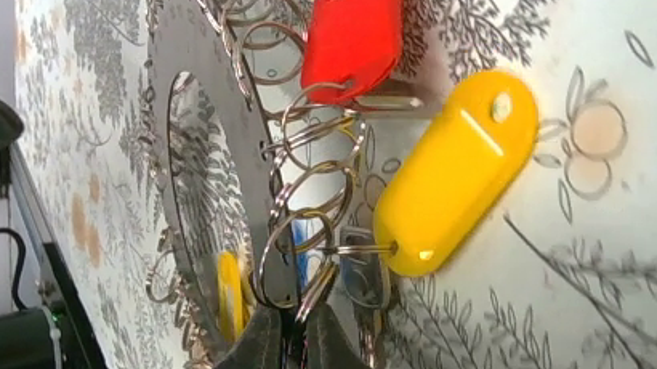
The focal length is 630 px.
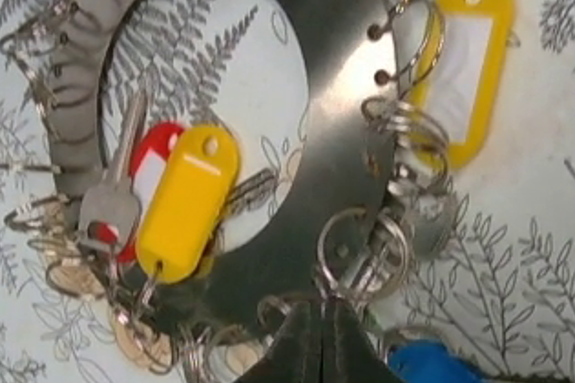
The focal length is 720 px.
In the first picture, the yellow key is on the right.
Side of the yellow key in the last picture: left.
